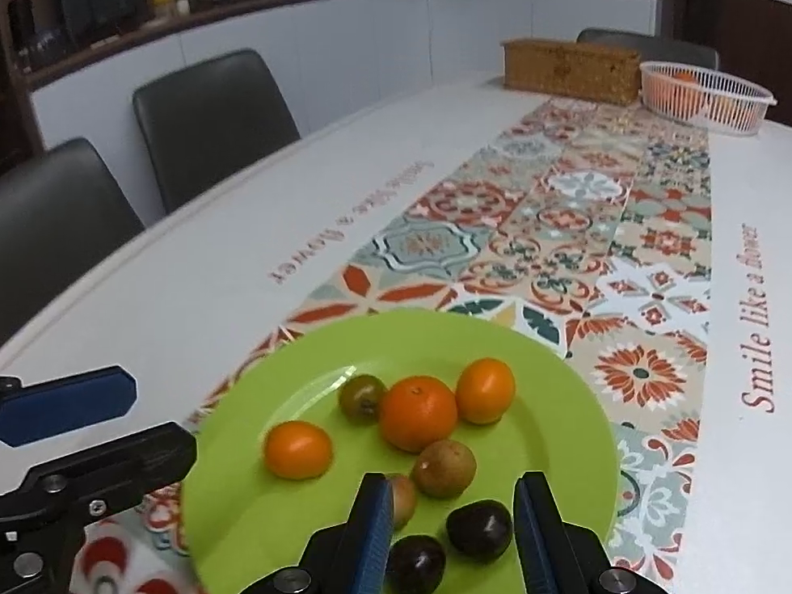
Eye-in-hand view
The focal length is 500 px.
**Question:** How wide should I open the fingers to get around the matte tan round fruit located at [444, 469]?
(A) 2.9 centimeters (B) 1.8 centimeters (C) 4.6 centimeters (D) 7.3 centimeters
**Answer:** A

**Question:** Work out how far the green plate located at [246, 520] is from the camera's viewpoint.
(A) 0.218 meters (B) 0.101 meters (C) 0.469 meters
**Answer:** A

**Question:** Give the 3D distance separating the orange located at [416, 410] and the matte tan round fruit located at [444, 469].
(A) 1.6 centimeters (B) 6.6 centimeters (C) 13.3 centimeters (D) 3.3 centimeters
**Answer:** D

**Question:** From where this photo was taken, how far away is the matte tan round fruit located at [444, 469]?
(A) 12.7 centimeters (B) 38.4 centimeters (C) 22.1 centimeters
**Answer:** C

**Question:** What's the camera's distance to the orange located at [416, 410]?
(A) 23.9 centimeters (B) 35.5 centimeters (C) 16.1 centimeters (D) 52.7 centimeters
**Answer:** A

